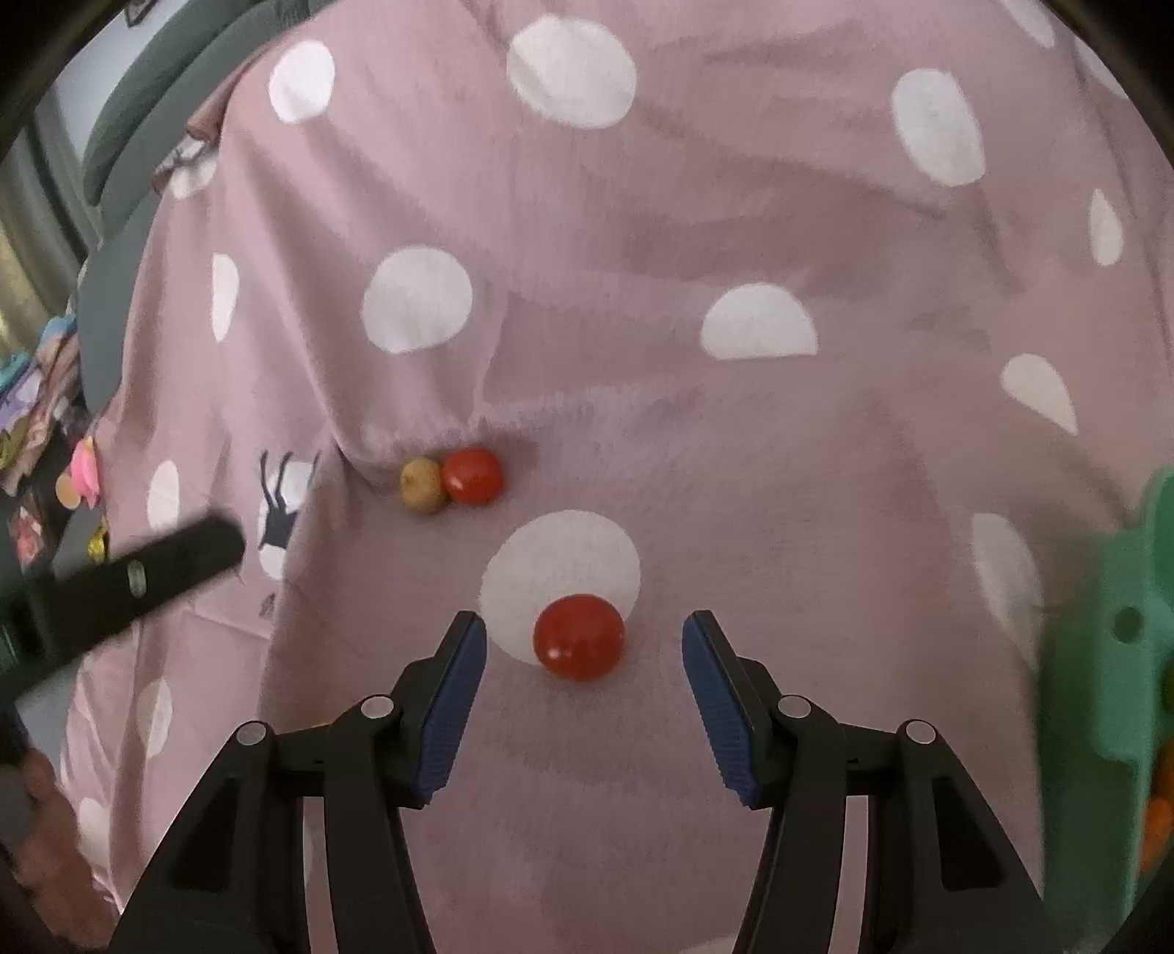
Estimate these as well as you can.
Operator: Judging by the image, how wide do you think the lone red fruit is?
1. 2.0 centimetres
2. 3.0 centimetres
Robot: 2
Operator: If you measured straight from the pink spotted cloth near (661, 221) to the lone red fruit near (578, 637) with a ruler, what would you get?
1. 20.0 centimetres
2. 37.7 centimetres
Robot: 1
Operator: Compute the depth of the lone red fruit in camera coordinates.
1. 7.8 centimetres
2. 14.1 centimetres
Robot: 2
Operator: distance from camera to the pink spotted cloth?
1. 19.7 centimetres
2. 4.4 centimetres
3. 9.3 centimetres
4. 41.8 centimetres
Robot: 1
